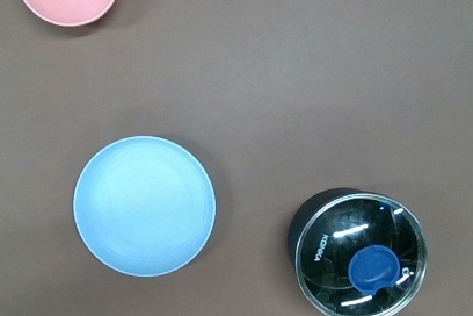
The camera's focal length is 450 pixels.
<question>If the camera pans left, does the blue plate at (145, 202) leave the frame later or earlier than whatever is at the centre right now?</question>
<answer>later</answer>
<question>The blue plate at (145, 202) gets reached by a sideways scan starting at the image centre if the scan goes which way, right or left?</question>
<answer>left</answer>
